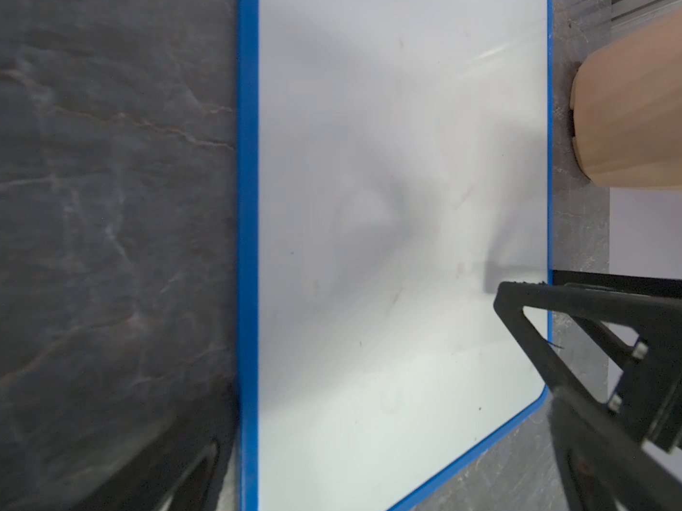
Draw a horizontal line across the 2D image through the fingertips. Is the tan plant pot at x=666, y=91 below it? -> no
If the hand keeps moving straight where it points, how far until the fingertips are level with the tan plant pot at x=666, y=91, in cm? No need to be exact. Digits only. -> 15
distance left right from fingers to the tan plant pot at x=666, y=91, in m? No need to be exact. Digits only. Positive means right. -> +0.18
